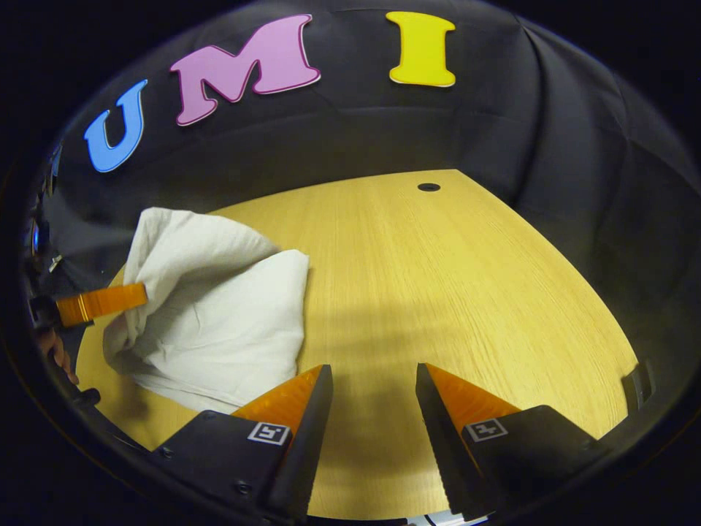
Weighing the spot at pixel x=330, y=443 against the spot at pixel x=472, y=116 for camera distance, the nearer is the spot at pixel x=330, y=443.
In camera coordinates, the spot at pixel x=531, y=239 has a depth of 325 mm.
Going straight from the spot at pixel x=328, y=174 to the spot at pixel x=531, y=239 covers 540 mm.
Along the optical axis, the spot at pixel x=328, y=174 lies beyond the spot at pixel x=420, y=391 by 501 mm.
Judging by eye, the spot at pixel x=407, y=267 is 333 mm from the camera.
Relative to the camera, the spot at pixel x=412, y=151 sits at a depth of 577 mm.
